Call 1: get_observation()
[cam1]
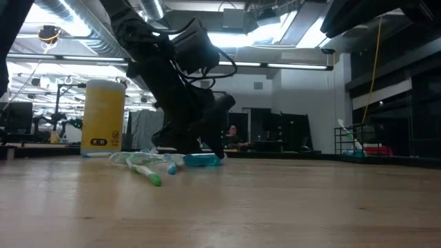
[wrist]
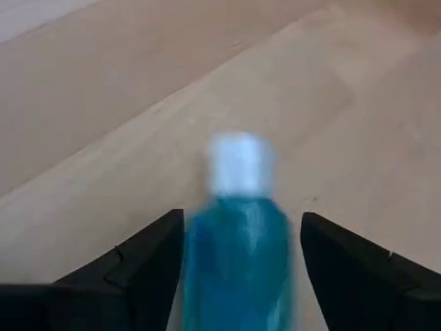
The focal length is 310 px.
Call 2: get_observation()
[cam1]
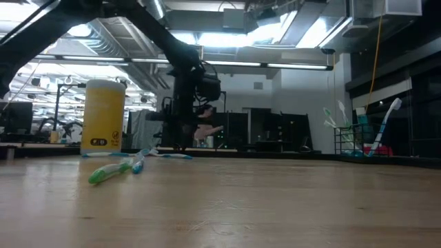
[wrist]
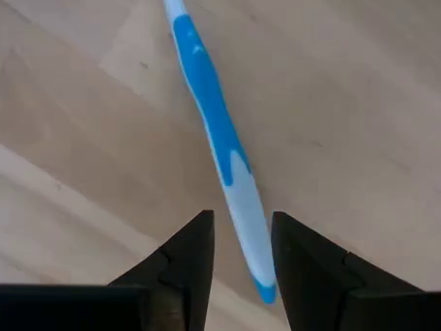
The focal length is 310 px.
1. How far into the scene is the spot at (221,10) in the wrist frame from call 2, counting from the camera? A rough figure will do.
110mm
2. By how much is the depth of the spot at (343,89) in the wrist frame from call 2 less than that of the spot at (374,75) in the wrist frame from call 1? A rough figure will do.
36mm
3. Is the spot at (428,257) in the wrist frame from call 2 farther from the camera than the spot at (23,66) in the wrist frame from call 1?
yes
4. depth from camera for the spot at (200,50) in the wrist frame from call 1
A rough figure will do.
129mm
